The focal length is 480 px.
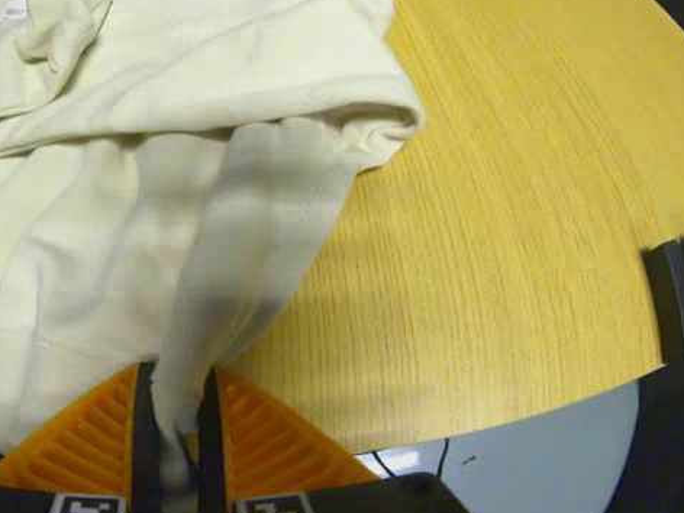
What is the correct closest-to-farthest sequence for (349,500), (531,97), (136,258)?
(349,500), (136,258), (531,97)

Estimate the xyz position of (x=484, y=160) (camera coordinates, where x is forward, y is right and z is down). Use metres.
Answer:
(0.265, 0.089, -0.059)

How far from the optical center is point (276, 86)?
0.234m

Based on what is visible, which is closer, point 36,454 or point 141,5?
point 36,454

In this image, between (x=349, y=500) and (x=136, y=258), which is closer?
(x=349, y=500)

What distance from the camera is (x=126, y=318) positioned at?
194mm

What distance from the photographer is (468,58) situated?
29.8 centimetres

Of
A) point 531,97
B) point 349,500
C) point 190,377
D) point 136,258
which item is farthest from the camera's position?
point 531,97

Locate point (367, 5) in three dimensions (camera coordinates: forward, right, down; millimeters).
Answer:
(259, 29, -175)

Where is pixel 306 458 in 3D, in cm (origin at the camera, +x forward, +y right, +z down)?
(10.4, -0.4, 5.6)

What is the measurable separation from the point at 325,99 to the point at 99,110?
0.426 ft

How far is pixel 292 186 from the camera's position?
225mm

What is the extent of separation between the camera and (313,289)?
0.227 meters

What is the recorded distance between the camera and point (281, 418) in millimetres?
122

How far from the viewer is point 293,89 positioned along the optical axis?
0.234 metres

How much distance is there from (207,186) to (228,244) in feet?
0.155

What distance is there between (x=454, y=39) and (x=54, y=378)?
349 millimetres

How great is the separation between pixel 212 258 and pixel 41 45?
218 millimetres

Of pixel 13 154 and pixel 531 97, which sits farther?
pixel 531 97

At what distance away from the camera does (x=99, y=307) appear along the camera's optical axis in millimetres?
193

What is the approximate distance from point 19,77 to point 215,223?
19.6 cm

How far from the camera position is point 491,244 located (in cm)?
24.5

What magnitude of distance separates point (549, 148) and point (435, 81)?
0.091 metres
